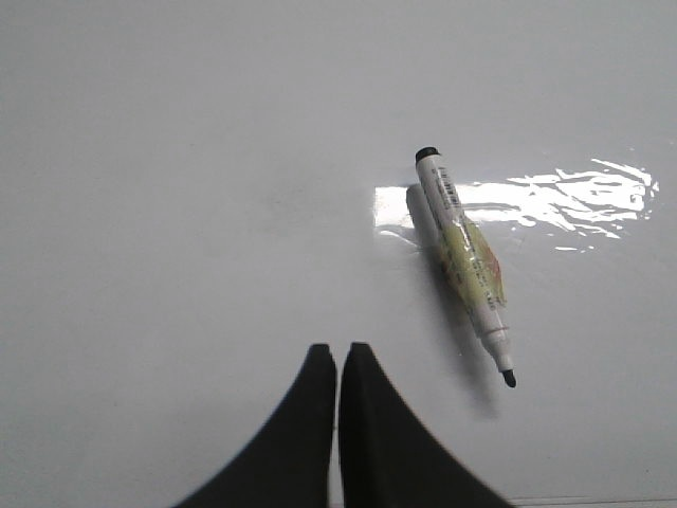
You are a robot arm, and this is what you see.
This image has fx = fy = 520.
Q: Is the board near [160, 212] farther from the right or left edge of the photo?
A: right
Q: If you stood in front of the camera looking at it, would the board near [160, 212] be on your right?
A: yes
